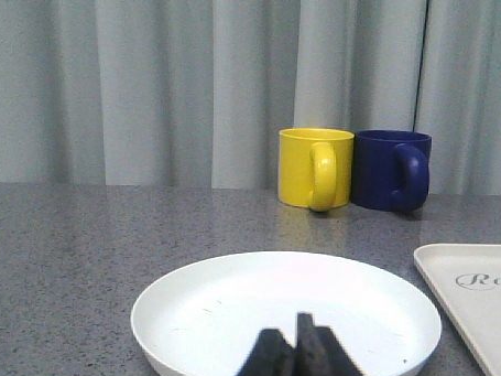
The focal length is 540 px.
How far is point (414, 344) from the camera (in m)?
0.32
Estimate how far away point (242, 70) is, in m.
0.67
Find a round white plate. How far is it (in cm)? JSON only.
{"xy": [197, 320], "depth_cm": 35.6}
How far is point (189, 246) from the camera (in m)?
0.49
